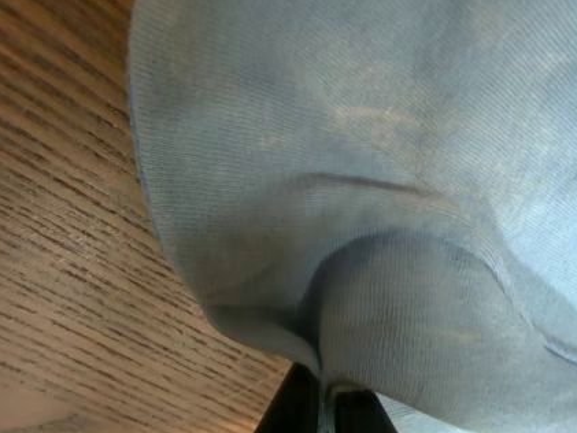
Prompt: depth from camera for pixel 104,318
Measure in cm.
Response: 10.9 cm

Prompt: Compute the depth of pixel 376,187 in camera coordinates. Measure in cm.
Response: 10.2 cm

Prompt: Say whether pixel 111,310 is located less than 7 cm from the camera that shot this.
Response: no

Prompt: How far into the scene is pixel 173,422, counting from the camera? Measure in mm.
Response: 123 mm

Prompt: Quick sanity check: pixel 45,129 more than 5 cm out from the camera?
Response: yes

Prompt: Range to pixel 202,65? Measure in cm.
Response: 8.8 cm

